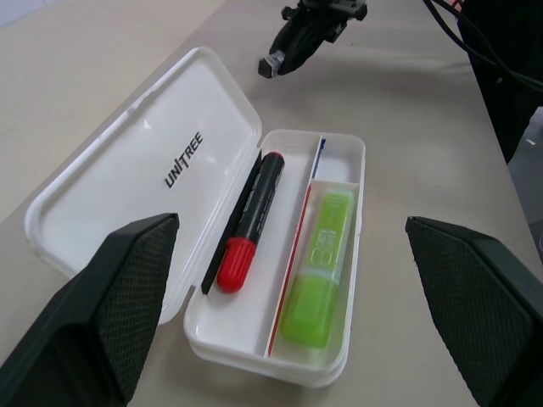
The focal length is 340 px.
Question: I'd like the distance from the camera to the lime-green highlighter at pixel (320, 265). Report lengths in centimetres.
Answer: Approximately 20.3 cm.

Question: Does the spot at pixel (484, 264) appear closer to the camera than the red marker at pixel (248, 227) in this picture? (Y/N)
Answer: Y.

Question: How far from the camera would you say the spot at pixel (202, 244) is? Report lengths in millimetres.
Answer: Maybe 218 mm.

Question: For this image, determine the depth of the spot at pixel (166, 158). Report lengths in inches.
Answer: Roughly 8.3 in.

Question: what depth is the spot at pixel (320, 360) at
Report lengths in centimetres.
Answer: The spot at pixel (320, 360) sits about 17.4 cm away.

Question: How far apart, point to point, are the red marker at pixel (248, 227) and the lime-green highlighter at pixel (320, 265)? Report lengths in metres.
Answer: Somewhere around 0.054 m.

